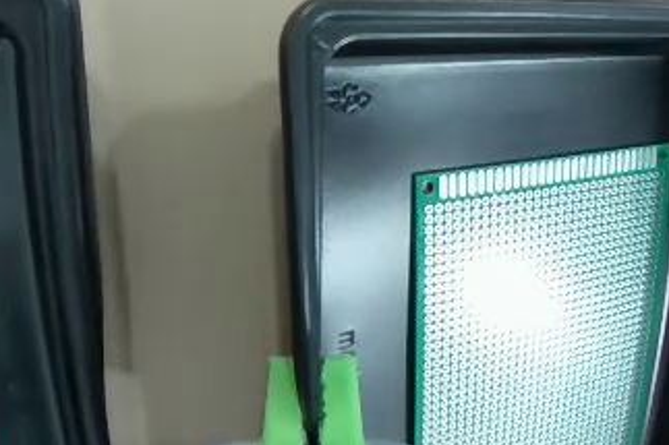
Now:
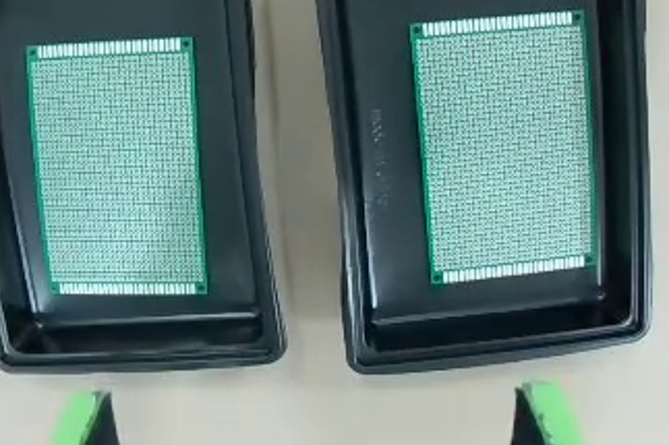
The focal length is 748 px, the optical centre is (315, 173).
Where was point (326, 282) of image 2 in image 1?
out of view
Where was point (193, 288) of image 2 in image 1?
out of view
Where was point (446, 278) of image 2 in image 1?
out of view
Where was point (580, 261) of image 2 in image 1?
out of view
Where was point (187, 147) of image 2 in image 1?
out of view
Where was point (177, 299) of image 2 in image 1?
out of view
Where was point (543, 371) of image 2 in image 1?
out of view
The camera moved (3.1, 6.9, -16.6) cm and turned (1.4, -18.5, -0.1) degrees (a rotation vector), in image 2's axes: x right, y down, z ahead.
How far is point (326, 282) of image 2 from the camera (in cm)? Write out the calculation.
In image 1: out of view, so can't triangulate
Depth ≈ 34.4 cm
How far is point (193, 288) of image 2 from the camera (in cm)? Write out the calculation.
In image 1: out of view, so can't triangulate
Depth ≈ 34.4 cm
